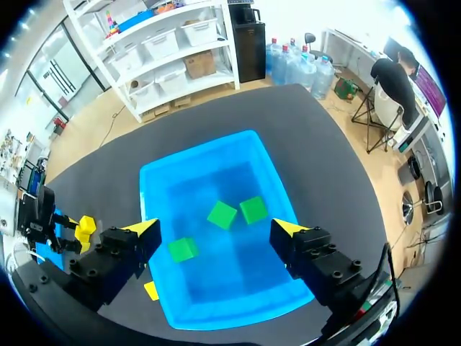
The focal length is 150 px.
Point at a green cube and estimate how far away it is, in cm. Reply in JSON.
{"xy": [223, 214], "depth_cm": 19.0}
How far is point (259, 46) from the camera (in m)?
1.088
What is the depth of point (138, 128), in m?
0.343
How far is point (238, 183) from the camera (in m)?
0.235
